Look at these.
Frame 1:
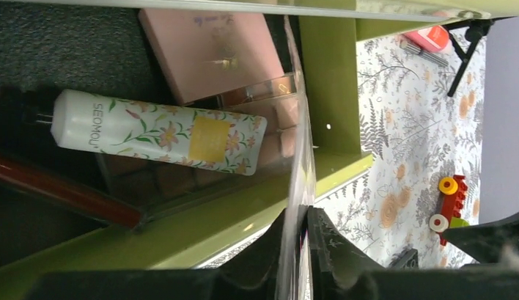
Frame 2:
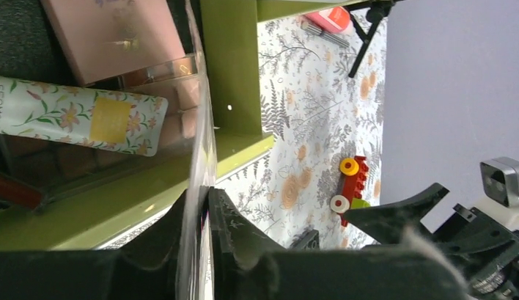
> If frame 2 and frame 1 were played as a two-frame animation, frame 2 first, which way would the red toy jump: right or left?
right
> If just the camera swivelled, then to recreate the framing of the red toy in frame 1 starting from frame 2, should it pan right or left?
left
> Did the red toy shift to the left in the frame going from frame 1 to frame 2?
yes
